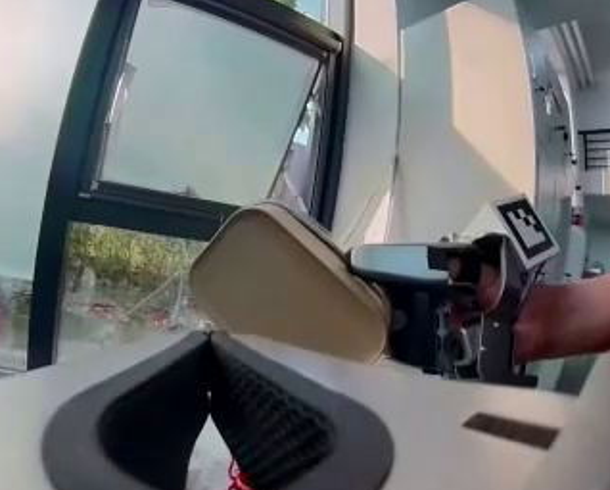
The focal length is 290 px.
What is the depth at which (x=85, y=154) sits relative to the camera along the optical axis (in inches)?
23.84

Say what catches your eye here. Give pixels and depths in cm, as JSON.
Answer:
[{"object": "container", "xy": [288, 279], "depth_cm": 23.8}]

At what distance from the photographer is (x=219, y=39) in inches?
36.50

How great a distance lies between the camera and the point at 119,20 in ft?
1.899

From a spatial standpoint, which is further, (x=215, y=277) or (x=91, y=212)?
(x=91, y=212)

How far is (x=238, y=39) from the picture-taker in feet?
3.195

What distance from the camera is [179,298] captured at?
1047 millimetres

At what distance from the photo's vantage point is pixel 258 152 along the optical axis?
3.858 ft

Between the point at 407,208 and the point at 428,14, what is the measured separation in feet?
2.239

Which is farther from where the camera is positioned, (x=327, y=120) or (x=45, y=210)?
(x=327, y=120)

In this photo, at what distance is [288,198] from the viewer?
1.314 metres

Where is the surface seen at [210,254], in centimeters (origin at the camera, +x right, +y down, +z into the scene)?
(-7.9, 1.0, 23.8)

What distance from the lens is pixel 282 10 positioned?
948 millimetres

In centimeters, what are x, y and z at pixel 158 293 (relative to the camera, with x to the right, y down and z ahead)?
(-52.7, 19.6, 98.5)

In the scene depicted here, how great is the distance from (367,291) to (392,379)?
0.526ft

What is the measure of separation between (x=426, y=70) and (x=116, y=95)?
3.535 feet

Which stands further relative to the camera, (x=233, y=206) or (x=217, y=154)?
(x=217, y=154)

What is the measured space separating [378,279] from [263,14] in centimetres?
112.7
